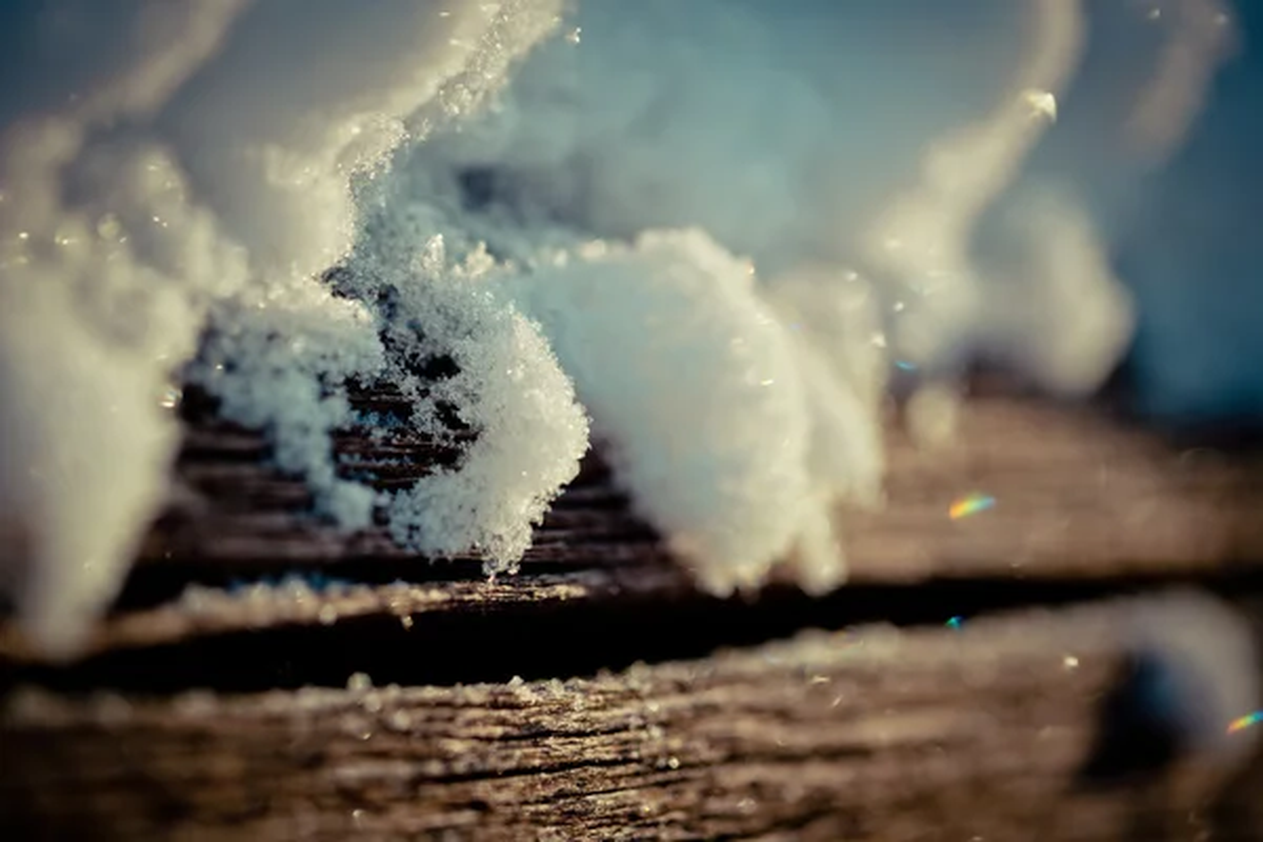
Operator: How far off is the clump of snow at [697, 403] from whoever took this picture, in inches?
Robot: 5.4 in
